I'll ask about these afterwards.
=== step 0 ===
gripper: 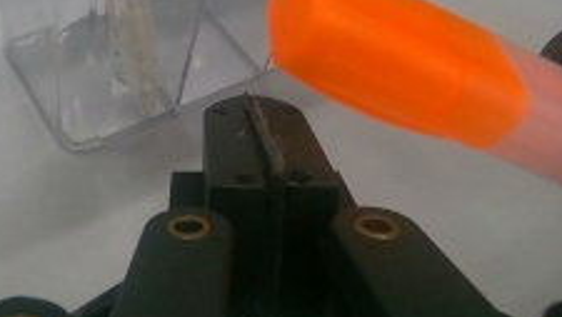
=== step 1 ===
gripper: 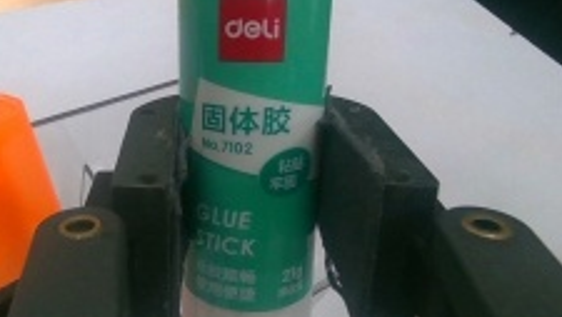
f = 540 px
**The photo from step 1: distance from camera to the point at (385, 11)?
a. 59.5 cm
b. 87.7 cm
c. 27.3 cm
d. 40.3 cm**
d. 40.3 cm

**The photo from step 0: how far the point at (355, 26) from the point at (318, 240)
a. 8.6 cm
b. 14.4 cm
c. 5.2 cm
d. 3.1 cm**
d. 3.1 cm

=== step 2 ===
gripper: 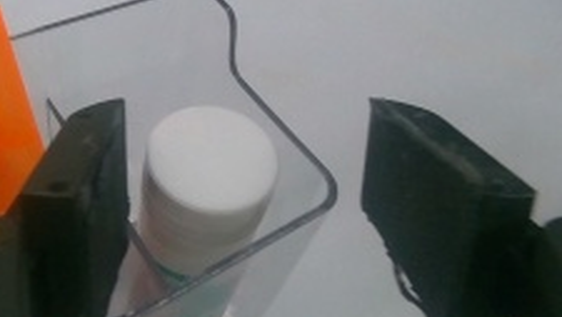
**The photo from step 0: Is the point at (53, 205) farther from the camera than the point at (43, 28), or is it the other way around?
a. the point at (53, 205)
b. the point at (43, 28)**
a. the point at (53, 205)

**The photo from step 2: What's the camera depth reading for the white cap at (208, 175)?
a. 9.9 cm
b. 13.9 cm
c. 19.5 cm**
a. 9.9 cm

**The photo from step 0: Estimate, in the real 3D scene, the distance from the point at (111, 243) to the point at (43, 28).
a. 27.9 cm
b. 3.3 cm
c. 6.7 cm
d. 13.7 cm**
c. 6.7 cm

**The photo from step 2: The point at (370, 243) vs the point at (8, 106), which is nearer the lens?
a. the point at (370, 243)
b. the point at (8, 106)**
b. the point at (8, 106)

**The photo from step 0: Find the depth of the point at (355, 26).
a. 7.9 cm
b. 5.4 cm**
a. 7.9 cm

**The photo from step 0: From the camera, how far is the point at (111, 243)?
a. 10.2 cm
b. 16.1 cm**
b. 16.1 cm

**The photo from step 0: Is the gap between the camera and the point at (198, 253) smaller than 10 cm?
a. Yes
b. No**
a. Yes

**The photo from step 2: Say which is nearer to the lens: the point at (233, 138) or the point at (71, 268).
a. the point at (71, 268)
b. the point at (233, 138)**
a. the point at (71, 268)

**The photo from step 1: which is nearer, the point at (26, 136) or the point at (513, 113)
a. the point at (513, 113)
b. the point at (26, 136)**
b. the point at (26, 136)

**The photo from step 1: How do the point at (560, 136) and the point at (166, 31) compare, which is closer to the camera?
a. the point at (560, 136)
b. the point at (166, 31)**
b. the point at (166, 31)

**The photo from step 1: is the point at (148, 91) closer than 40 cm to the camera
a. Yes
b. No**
a. Yes

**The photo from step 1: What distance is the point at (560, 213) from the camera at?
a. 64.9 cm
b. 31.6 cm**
b. 31.6 cm

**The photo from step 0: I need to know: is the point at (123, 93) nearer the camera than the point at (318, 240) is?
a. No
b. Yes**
a. No

